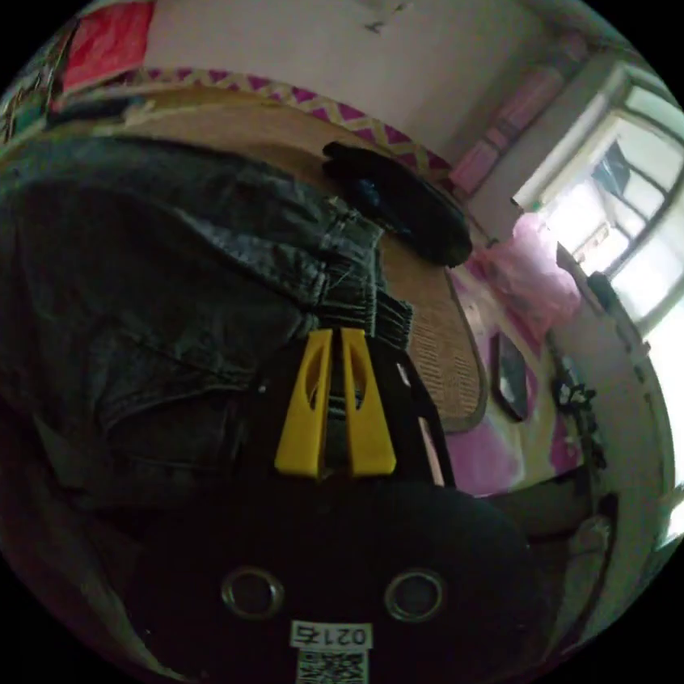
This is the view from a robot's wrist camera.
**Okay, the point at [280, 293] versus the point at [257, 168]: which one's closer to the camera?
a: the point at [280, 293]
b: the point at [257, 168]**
a

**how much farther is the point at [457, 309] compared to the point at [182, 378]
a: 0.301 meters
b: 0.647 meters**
a

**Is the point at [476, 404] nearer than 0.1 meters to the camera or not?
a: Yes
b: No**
b

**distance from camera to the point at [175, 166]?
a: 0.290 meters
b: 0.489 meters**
a

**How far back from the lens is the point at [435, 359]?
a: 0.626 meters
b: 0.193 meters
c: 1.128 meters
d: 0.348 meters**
d

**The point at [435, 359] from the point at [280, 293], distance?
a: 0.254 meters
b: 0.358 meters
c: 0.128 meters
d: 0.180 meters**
a

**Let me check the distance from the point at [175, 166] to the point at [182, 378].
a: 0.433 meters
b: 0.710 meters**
a

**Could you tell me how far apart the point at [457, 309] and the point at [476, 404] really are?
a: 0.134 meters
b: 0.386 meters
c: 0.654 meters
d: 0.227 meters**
d

